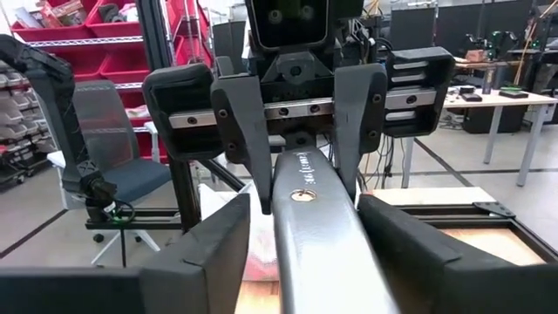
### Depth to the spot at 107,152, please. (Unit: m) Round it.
1.9 metres.

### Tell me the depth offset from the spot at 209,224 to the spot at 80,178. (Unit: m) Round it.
0.6 metres.

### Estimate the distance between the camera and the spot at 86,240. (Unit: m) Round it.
2.1 metres.

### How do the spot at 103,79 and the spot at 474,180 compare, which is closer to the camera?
The spot at 103,79.

